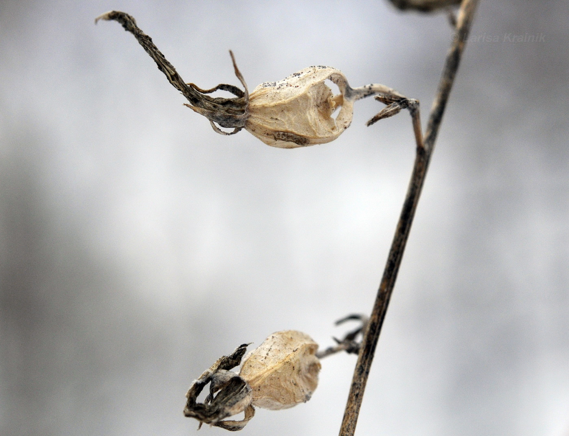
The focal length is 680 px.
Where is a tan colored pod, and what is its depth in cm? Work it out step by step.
Location: (300, 109)
Edges: (245, 123), (351, 99)
Size in pixels = √((351 - 245)² + (123 - 99)²) = 109 px
Real size ≈ 1.0 cm
Depth = focal length · real size / size in pixels = 680 · 1.0 / 109 = 6.2 cm
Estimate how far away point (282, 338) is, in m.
0.07
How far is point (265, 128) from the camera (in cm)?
6.3
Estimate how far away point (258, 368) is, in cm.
6.6
